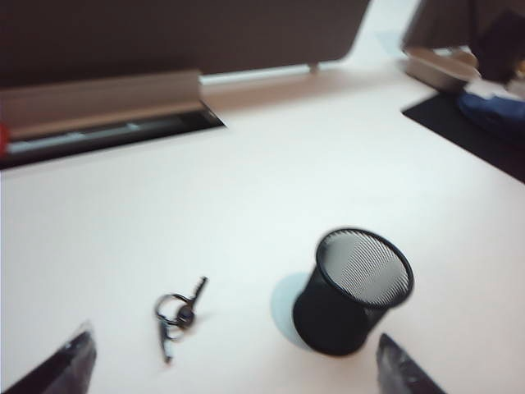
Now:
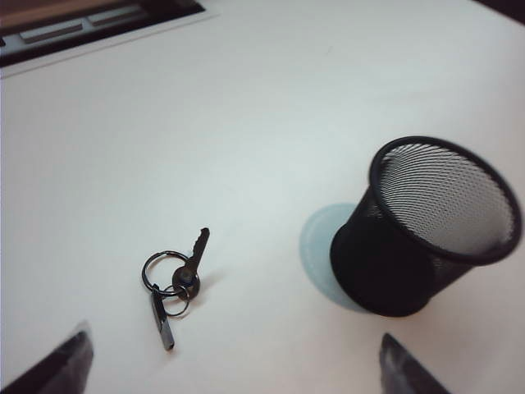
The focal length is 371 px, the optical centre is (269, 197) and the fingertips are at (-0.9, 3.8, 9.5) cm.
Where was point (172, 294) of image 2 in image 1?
[174, 323]
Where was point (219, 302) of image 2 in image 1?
[207, 334]
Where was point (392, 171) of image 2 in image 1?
[332, 250]
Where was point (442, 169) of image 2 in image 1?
[365, 249]
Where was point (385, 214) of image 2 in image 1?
[326, 279]
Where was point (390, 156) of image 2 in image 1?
[330, 239]
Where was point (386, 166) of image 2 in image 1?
[328, 246]
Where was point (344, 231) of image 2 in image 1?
[301, 292]
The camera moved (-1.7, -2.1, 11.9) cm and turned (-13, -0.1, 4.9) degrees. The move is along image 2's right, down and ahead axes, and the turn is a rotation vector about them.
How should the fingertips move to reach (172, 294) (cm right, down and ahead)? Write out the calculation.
Match in image 1: (174, 323)
Lens distortion: small
Without the rotation = (174, 323) rotated by (13, 0.1, -4.9) degrees = (187, 242)
Shift in y = 242 − 294 = -52 px
Pixels from centre = 242 − 197 = 45 px
Depth = (focal length × move down − pixels from centre × move ahead) / shift = (371 × (-2.1) − 45 × 11.9) / (-52) = (-779.1 − 535.5) / (-52) = -1314.6 / (-52) = 25.3 cm
Right of the camera = (x − centre x) × depth / focal length = (172 − 269) × 25.3 / 371 = -6.6 cm
Down from the camera = (y − centre y) × depth / focal length = (294 − 197) × 25.3 / 371 = 6.6 cm
From the fingertips = (right, down, depth) − fingertips = (-6.6, 6.6, 25.3) − (-0.9, 3.8, 9.5) = (-5.7, 2.8, 15.8) cm
If I closed now, would that point be between the fingertips? no
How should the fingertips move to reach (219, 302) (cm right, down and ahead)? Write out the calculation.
Match in image 1: (207, 334)
Lens distortion: small
Without the rotation = (207, 334) rotated by (13, 0.1, -4.9) degrees = (219, 249)
Shift in y = 249 − 302 = -53 px
Pixels from centre = 249 − 197 = 52 px
Depth = (focal length × move down − pixels from centre × move ahead) / shift = (371 × (-2.1) − 52 × 11.9) / (-53) = (-779.1 − 618.8) / (-53) = -1397.9 / (-53) = 26.4 cm
Right of the camera = (x − centre x) × depth / focal length = (219 − 269) × 26.4 / 371 = -3.6 cm
Down from the camera = (y − centre y) × depth / focal length = (302 − 197) × 26.4 / 371 = 7.5 cm
From the fingertips = (right, down, depth) − fingertips = (-3.6, 7.5, 26.4) − (-0.9, 3.8, 9.5) = (-2.7, 3.7, 16.9) cm
If I closed now, would that point be between the fingertips? no
